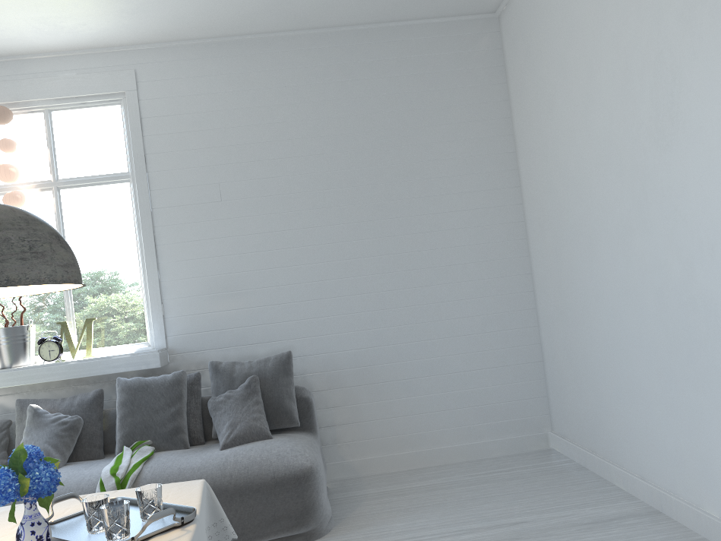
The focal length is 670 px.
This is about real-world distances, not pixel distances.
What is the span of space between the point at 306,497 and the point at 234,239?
2267 millimetres

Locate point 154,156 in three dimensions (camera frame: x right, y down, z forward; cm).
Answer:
(-166, -92, 547)

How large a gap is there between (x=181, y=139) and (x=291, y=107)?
932 millimetres

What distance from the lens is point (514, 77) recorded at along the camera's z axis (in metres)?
5.51

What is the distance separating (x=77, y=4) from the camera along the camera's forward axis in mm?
4701

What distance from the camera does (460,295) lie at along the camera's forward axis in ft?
18.4

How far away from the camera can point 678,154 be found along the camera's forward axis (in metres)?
3.31

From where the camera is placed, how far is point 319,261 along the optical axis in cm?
553

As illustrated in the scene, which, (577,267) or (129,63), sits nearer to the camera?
(577,267)

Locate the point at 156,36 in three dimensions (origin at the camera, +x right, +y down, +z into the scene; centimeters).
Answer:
(-161, -185, 538)

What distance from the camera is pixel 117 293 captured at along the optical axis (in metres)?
5.46

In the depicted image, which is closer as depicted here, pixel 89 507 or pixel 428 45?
pixel 89 507

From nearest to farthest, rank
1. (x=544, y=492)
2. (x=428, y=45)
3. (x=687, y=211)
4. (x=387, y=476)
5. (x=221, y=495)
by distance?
(x=687, y=211)
(x=221, y=495)
(x=544, y=492)
(x=387, y=476)
(x=428, y=45)

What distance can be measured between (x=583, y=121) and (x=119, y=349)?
3.87 meters

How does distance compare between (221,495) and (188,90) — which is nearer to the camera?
(221,495)

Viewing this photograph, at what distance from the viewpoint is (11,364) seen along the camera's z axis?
16.6ft

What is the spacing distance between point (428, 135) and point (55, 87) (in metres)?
3.03

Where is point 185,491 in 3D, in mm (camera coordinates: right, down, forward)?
(-731, 923, 2806)

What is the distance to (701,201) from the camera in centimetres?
316

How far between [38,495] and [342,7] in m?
4.23

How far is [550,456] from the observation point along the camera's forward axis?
5309 millimetres

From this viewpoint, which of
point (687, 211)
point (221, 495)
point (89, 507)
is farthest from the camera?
point (221, 495)

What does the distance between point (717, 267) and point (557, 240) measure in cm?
193
